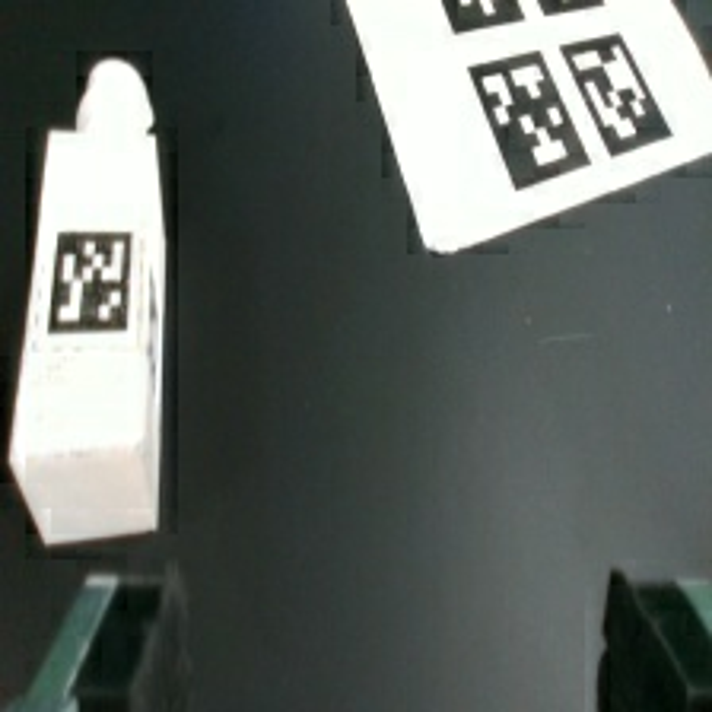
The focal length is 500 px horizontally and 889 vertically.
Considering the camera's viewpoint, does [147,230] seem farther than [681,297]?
No

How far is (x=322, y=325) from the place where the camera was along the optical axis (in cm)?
18.5

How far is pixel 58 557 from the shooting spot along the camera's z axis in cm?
14.1

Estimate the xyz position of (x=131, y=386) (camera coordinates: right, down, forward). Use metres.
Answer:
(-0.058, 0.005, 0.128)

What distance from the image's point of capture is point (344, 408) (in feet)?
0.578

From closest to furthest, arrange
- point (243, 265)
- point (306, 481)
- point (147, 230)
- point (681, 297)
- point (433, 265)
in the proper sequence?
point (147, 230) → point (306, 481) → point (243, 265) → point (433, 265) → point (681, 297)

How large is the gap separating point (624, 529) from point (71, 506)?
0.181 meters

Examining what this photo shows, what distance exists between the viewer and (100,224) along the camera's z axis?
0.141 metres

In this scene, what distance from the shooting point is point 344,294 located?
192 mm

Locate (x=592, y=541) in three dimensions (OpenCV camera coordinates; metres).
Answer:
(0.083, 0.039, 0.181)

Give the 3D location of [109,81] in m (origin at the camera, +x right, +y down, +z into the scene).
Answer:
(-0.082, -0.049, 0.164)

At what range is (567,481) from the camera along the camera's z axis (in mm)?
187

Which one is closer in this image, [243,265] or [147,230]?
[147,230]

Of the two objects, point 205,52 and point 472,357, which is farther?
point 205,52

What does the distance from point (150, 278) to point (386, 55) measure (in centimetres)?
13.9

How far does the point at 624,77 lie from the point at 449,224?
0.138m

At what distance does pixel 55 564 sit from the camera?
0.141 m

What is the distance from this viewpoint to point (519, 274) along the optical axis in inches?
8.47

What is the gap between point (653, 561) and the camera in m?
0.184

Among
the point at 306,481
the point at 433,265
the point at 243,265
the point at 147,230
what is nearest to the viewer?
the point at 147,230

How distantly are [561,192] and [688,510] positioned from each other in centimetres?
9.3

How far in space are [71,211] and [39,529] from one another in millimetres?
49

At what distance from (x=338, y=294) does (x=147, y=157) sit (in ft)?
0.233
